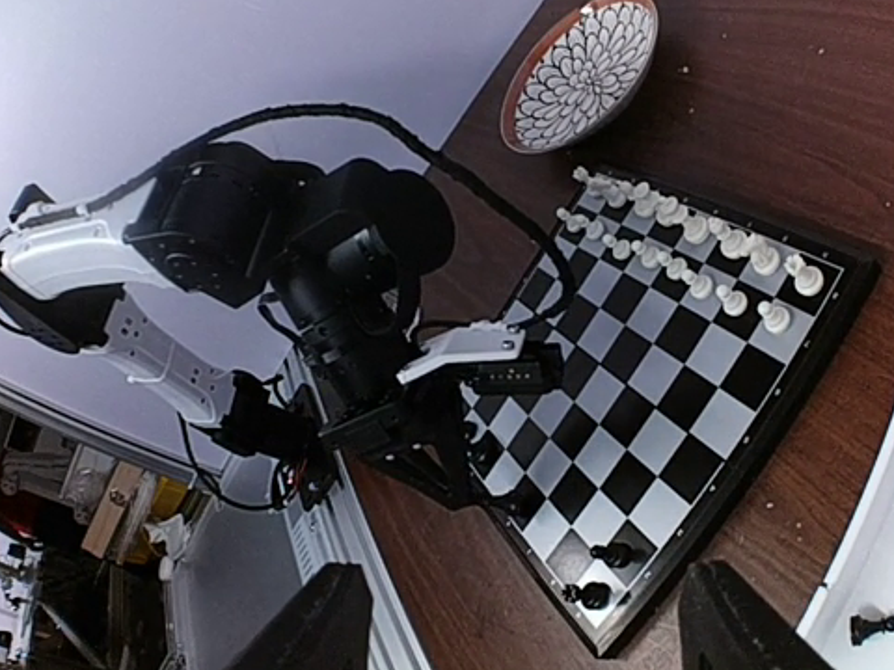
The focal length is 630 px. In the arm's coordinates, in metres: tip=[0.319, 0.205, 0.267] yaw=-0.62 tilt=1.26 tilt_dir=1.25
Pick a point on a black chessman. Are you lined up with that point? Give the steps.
Black chessman: pixel (863, 628)
Spot straight below the gripper: (888, 628)
Error right in the image ≈ -0.011 m
Error up in the image ≈ 0.003 m
Image right, in the arm's axes = (cos(yaw), sin(yaw)) = (cos(-0.62), sin(-0.62)) = (0.814, -0.581)
Image up, in the arm's axes = (-sin(yaw), cos(yaw)) = (0.581, 0.814)
Move = error right × image right + error up × image up = -0.011 × (0.814, -0.581) + 0.003 × (0.581, 0.814) = (-0.007, 0.009) m
New position = tip + move = (0.319, 0.205) + (-0.007, 0.009) = (0.312, 0.214) m
Distance to move = √((-0.007)² + 0.009²) = 0.011 m
Lined up (within 0.02 m)? 0.011 < 0.02, so yes
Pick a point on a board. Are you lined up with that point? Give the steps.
Board: pixel (680, 395)
Spot straight below the gripper: (888, 628)
Error right in the image ≈ -0.086 m
Error up in the image ≈ 0.166 m
Image right, in the arm's axes = (cos(yaw), sin(yaw)) = (cos(-0.62), sin(-0.62)) = (0.814, -0.581)
Image up, in the arm's axes = (-sin(yaw), cos(yaw)) = (0.581, 0.814)
Move = error right × image right + error up × image up = -0.086 × (0.814, -0.581) + 0.166 × (0.581, 0.814) = (0.026, 0.185) m
New position = tip + move = (0.319, 0.205) + (0.026, 0.185) = (0.345, 0.390) m
Distance to move = √(0.026² + 0.185²) = 0.187 m
Lined up (within 0.02 m)? 0.187 ≥ 0.02, so no
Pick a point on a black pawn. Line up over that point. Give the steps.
Black pawn: pixel (619, 553)
Spot straight below the gripper: (888, 628)
Error right in the image ≈ -0.141 m
Error up in the image ≈ 0.079 m
Image right, in the arm's axes = (cos(yaw), sin(yaw)) = (cos(-0.62), sin(-0.62)) = (0.814, -0.581)
Image up, in the arm's axes = (-sin(yaw), cos(yaw)) = (0.581, 0.814)
Move = error right × image right + error up × image up = -0.141 × (0.814, -0.581) + 0.079 × (0.581, 0.814) = (-0.069, 0.146) m
New position = tip + move = (0.319, 0.205) + (-0.069, 0.146) = (0.250, 0.351) m
Distance to move = √((-0.069)² + 0.146²) = 0.161 m
Already lined up (within 0.02 m)? 0.161 ≥ 0.02, so no
